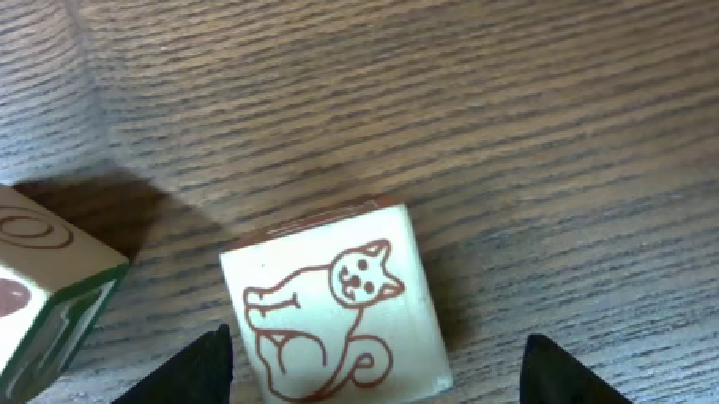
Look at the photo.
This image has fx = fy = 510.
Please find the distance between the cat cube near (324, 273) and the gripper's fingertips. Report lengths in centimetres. The cat cube near (324, 273) is 2.8 centimetres away.
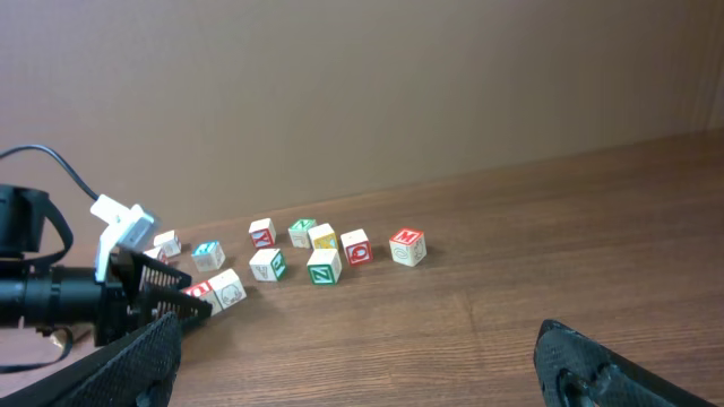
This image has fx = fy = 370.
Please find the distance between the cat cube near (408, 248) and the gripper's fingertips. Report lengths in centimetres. The cat cube near (408, 248) is 32.9 centimetres away.
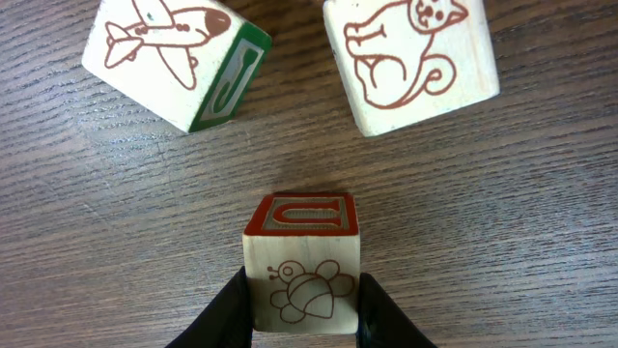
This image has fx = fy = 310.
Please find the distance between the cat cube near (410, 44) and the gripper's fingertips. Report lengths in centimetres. The cat cube near (410, 44) is 7.2 centimetres away.
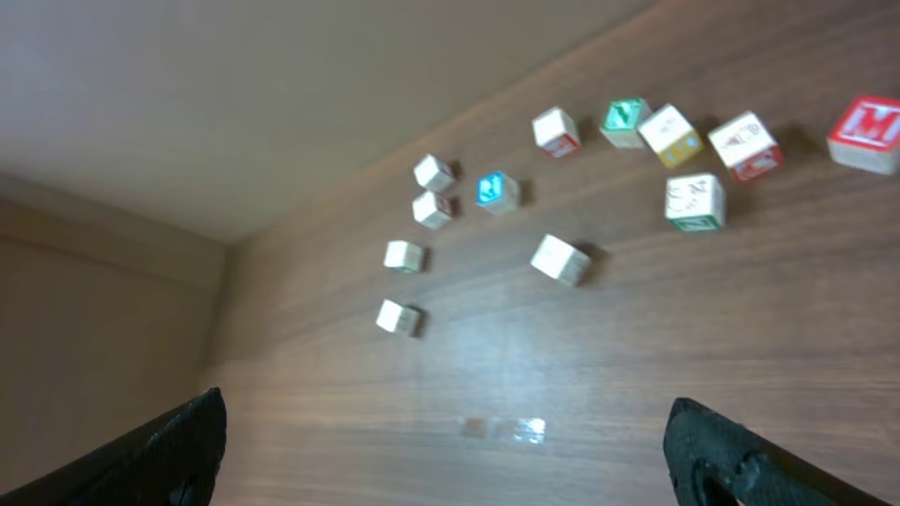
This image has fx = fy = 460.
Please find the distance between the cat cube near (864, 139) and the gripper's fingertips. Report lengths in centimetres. The cat cube near (864, 139) is 31.0 centimetres away.
